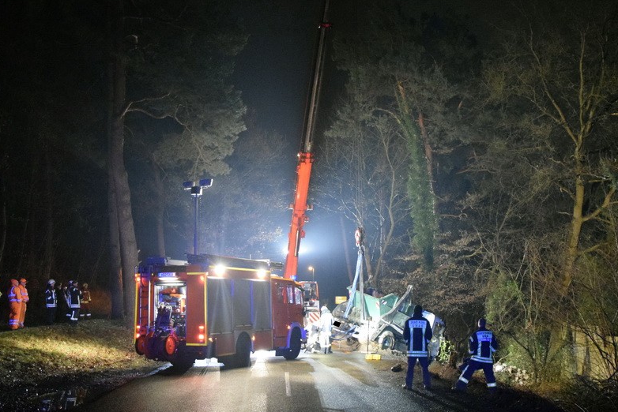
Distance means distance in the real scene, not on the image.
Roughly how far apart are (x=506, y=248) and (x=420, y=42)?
43.4 feet

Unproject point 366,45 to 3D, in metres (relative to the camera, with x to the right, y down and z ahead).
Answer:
(2.80, -7.85, 32.57)

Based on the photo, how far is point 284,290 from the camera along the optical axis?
20635 millimetres

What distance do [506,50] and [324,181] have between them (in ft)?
74.8

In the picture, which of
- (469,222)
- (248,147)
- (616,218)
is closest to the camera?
(616,218)

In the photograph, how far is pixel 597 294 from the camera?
12459 millimetres

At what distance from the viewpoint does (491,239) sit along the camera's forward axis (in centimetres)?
2402

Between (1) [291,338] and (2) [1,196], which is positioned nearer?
(1) [291,338]

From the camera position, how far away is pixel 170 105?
26.2 metres

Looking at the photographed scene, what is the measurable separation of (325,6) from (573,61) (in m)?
9.10

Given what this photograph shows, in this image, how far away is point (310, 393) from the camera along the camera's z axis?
11855 mm

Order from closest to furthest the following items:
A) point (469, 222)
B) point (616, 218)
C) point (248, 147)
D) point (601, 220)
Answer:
point (616, 218), point (601, 220), point (469, 222), point (248, 147)

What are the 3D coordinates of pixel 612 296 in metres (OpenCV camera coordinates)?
(5.64, 1.68, 12.41)

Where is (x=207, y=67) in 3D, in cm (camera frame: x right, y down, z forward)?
(-397, -543, 2625)

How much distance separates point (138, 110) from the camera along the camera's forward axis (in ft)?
85.6

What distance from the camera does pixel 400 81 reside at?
3129cm

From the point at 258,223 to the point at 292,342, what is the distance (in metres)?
29.3

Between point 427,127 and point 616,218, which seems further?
point 427,127

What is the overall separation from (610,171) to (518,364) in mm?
5560

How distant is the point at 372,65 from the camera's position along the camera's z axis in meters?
31.8

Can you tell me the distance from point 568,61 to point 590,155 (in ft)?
10.1

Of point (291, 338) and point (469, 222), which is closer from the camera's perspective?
point (291, 338)

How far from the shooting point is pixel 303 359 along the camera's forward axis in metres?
20.5
